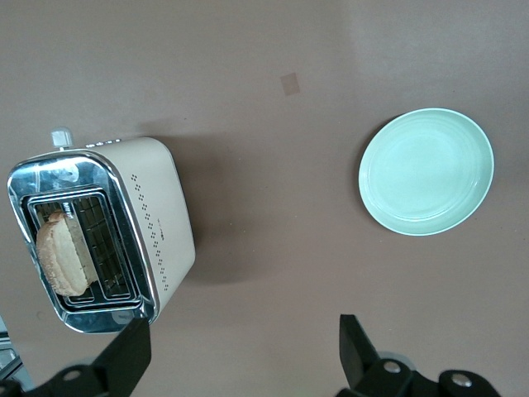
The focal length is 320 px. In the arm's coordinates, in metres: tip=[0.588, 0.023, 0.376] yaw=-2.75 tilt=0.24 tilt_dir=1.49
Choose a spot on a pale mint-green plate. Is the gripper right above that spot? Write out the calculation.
Pale mint-green plate: pixel (426, 167)
Where the gripper would land: (286, 169)
Error right in the picture ≈ 0.221 m
Error up in the picture ≈ 0.006 m
Picture right, in the arm's axes = (cos(yaw), sin(yaw)) = (cos(-2.75), sin(-2.75)) = (-0.924, -0.382)
Picture up, in the arm's axes = (-sin(yaw), cos(yaw)) = (0.382, -0.924)
Move = error right × picture right + error up × picture up = 0.221 × (-0.924, -0.382) + 0.006 × (0.382, -0.924) = (-0.202, -0.090) m
Goal = tip + move = (0.588, 0.023) + (-0.202, -0.090) = (0.386, -0.067) m
Distance to move = √((-0.202)² + (-0.090)²) = 0.221 m
Lined up (within 0.02 m)? 0.221 ≥ 0.02, so no
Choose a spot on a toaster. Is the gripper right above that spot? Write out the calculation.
Toaster: pixel (118, 186)
Where the gripper would land: (286, 169)
Error right in the picture ≈ -0.186 m
Error up in the picture ≈ 0.017 m (measured parallel to the ground, though from here the point appears below the landing spot)
Picture right, in the arm's axes = (cos(yaw), sin(yaw)) = (cos(-2.75), sin(-2.75)) = (-0.924, -0.382)
Picture up, in the arm's axes = (-sin(yaw), cos(yaw)) = (0.382, -0.924)
Move = error right × picture right + error up × picture up = -0.186 × (-0.924, -0.382) + 0.017 × (0.382, -0.924) = (0.178, 0.055) m
Goal = tip + move = (0.588, 0.023) + (0.178, 0.055) = (0.766, 0.078) m
Distance to move = √(0.178² + 0.055²) = 0.186 m
Lined up (within 0.02 m)? 0.186 ≥ 0.02, so no
